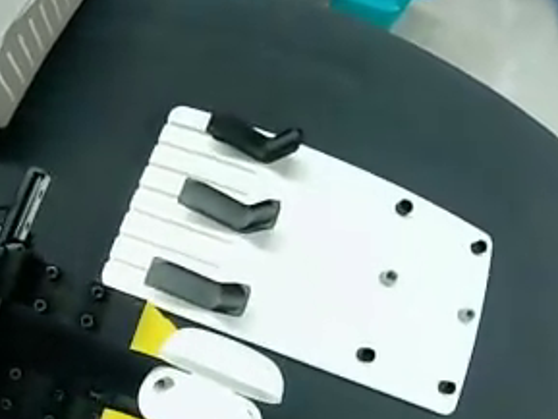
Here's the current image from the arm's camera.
Input: Where along the depth axis is the spot at pixel [418, 168], counting from the camera? In centimeters, please. No need to be exact.
Output: 36 cm
Input: Where along the depth axis is the spot at pixel [385, 315], counting from the camera? In centimeters, please. No need to be exact.
Output: 30 cm
Input: Where along the depth axis is the spot at pixel [348, 246], counting from the camera? In centimeters, please. No need to be exact.
Output: 31 cm
Input: Where along the depth axis is the spot at pixel [412, 41], counting from the camera? In centimeters, please. No need to be exact.
Output: 150 cm
Input: Where along the depth axis is the spot at pixel [207, 39], counting from the camera? In centimeters, please. No need to be exact.
Output: 37 cm
